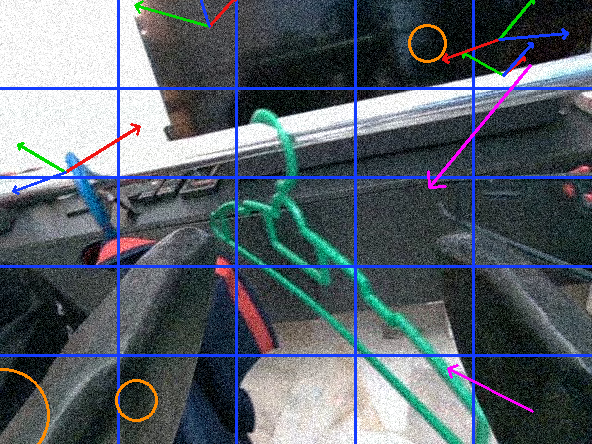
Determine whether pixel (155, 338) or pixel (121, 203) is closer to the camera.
That's pixel (155, 338).
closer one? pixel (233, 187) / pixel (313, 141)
Pretty sure it's pixel (313, 141).
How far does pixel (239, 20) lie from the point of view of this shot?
Maybe 85.7 centimeters.
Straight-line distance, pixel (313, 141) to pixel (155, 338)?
20.1 centimeters or so.
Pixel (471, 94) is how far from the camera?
About 22.8 centimeters from the camera.
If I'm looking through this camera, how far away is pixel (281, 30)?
It's about 86.8 centimeters away.
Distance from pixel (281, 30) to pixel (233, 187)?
Approximately 38.1 centimeters.
